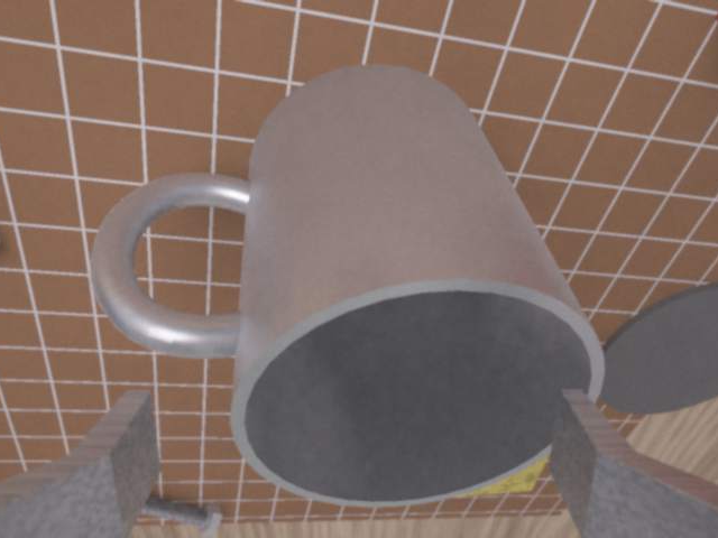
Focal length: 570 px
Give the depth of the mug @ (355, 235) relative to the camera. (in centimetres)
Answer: Approx. 12 centimetres
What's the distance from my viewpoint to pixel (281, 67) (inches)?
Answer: Approx. 7 inches
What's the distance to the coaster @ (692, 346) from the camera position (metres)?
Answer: Approx. 0.29 metres
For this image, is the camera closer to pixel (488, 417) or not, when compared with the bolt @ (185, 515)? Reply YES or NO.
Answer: YES
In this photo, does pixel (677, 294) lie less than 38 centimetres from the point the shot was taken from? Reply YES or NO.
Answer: YES
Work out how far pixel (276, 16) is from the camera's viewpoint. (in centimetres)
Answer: Approx. 17 centimetres
